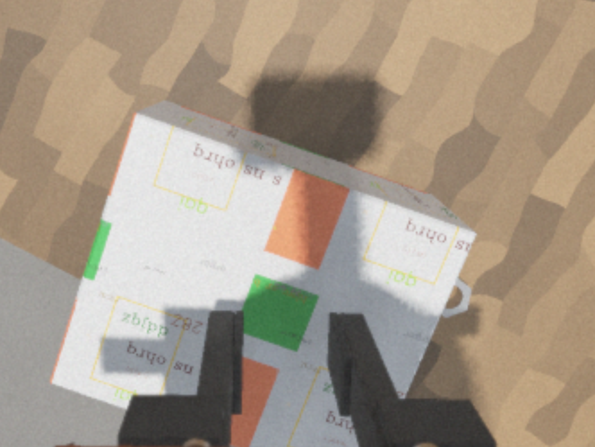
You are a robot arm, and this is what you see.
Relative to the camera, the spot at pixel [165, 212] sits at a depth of 15.5 cm.
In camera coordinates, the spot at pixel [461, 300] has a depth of 20.7 cm.
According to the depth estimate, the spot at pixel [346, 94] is 19.3 cm from the camera.
